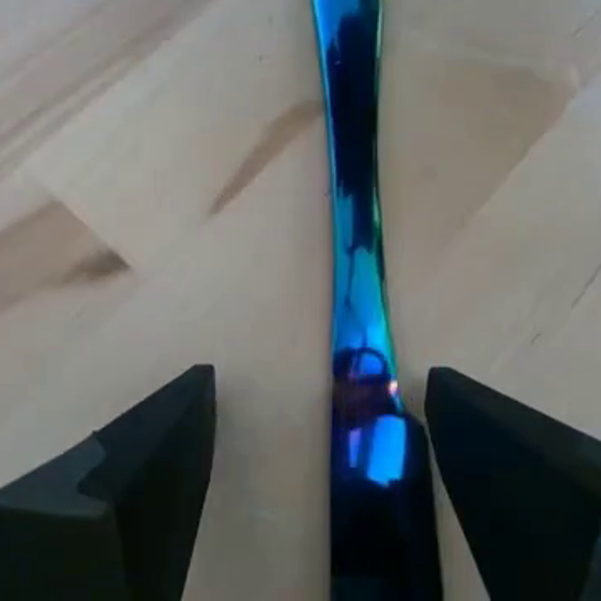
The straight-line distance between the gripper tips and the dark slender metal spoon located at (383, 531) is 28 mm.
